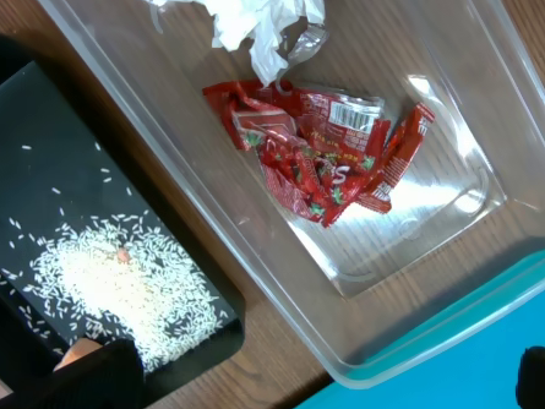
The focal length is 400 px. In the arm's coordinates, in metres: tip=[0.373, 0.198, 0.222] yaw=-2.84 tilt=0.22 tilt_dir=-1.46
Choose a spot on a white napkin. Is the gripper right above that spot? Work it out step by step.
White napkin: pixel (263, 23)
Where the gripper would land: (317, 200)
Offset right in the picture ≈ -0.032 m
Offset up in the picture ≈ 0.112 m
Picture right, in the arm's axes = (cos(yaw), sin(yaw)) = (cos(-2.84), sin(-2.84)) = (-0.955, -0.297)
Picture up, in the arm's axes = (-sin(yaw), cos(yaw)) = (0.297, -0.955)
Move = offset right × picture right + offset up × picture up = -0.032 × (-0.955, -0.297) + 0.112 × (0.297, -0.955) = (0.064, -0.097) m
New position = tip + move = (0.373, 0.198) + (0.064, -0.097) = (0.437, 0.101) m
Distance to move = √(0.064² + (-0.097)²) = 0.116 m
Lined up (within 0.02 m)? 0.116 ≥ 0.02, so no
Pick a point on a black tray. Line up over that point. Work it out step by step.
Black tray: pixel (11, 134)
Where the gripper would land: (317, 200)
Offset right in the picture ≈ -0.231 m
Offset up in the picture ≈ 0.047 m
Picture right, in the arm's axes = (cos(yaw), sin(yaw)) = (cos(-2.84), sin(-2.84)) = (-0.955, -0.297)
Picture up, in the arm's axes = (-sin(yaw), cos(yaw)) = (0.297, -0.955)
Move = offset right × picture right + offset up × picture up = -0.231 × (-0.955, -0.297) + 0.047 × (0.297, -0.955) = (0.235, 0.024) m
New position = tip + move = (0.373, 0.198) + (0.235, 0.024) = (0.608, 0.222) m
Distance to move = √(0.235² + 0.024²) = 0.236 m
Already lined up (within 0.02 m)? 0.236 ≥ 0.02, so no
